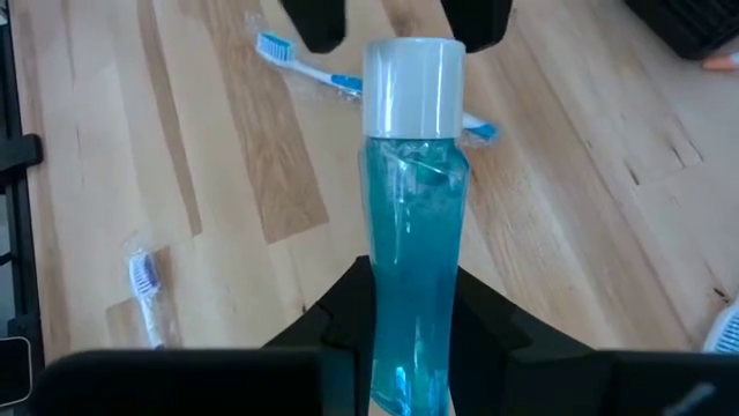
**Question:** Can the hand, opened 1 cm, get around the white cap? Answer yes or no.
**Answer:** no

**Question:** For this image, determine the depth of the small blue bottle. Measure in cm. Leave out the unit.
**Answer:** 7.7

